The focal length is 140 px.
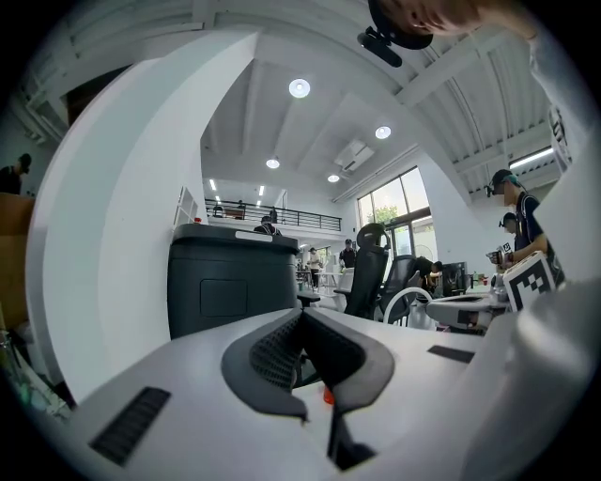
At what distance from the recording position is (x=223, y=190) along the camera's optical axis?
524.9cm

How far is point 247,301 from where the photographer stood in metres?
0.45

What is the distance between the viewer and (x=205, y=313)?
1.212 feet

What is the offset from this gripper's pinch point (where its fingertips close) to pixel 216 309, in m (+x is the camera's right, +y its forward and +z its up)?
(-0.275, 0.281, -0.165)

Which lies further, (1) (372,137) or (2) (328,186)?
(2) (328,186)

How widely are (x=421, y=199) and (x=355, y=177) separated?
8.822ft

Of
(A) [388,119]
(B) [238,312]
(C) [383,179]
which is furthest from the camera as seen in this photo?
(C) [383,179]

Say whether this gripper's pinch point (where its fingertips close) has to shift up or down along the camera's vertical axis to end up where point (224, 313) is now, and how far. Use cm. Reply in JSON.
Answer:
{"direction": "down", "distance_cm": 18.2}

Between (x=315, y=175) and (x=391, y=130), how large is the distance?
3345 millimetres

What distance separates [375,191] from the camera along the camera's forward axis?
17.501 ft

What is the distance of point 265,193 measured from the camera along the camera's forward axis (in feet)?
18.99

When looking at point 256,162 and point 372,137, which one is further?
point 256,162

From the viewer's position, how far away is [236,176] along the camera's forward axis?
509.7 centimetres

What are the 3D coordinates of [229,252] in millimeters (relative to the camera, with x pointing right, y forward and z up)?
(-236, 447, -37)

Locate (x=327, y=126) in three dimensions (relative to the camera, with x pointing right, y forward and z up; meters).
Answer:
(0.813, 3.577, 3.473)

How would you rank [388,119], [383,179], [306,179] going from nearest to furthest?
[388,119] → [383,179] → [306,179]

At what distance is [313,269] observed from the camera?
4.51 meters

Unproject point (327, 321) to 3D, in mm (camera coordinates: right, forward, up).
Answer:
(17, 84, -52)

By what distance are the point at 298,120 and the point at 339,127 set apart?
1.27 m

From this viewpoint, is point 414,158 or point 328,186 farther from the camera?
point 328,186

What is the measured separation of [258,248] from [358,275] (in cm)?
48.7

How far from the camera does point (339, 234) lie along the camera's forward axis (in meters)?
6.13

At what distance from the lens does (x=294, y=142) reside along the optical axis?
14.160 ft

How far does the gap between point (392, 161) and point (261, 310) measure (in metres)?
5.47

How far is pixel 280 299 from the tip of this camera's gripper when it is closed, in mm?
468

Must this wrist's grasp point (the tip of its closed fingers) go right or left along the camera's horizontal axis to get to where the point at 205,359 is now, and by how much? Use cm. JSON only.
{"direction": "left", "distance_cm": 4.8}

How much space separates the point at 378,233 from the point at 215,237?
831mm
